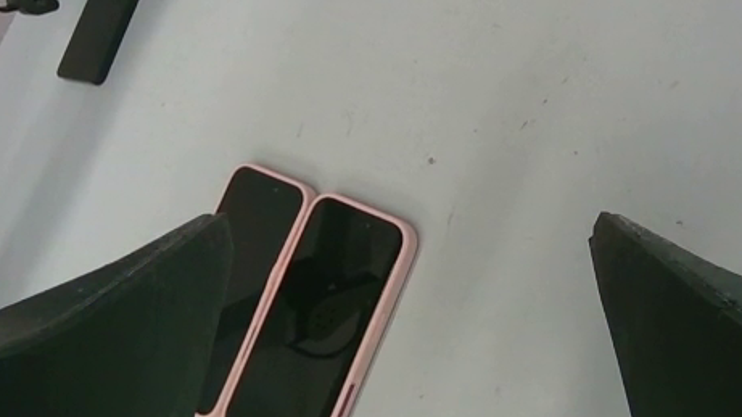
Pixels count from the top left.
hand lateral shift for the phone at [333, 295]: 44 millimetres to the left
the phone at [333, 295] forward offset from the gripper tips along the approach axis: 81 millimetres
